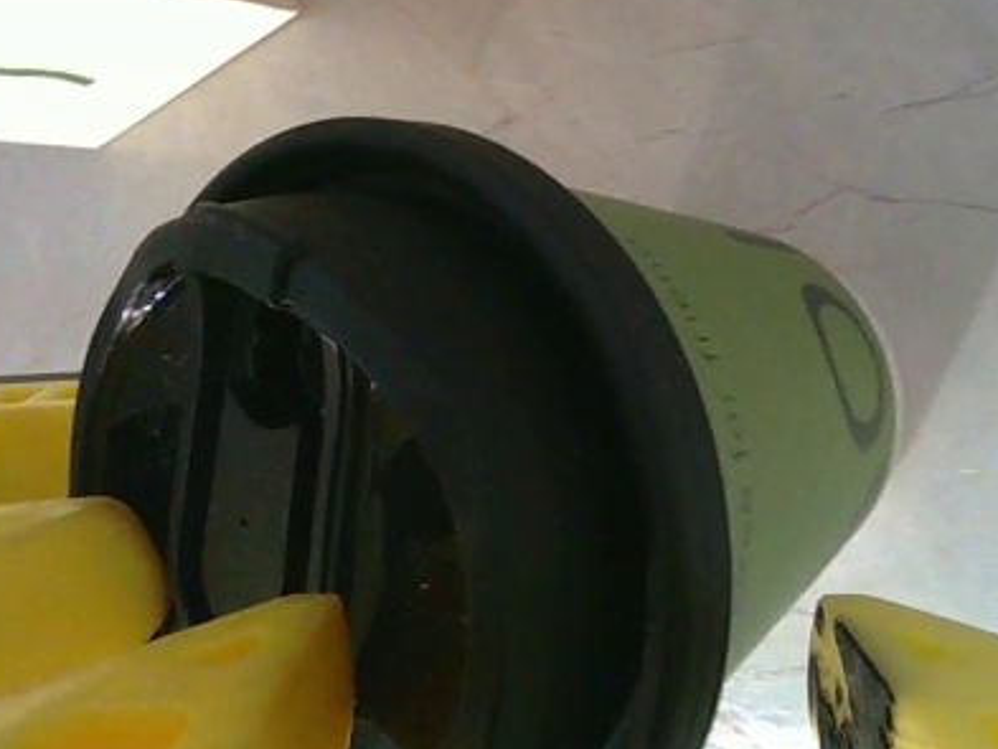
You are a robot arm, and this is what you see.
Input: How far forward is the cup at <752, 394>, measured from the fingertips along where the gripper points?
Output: Around 24 millimetres forward.
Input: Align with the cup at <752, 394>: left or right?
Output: right
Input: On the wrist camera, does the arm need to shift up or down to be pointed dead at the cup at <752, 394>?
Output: Should be up.
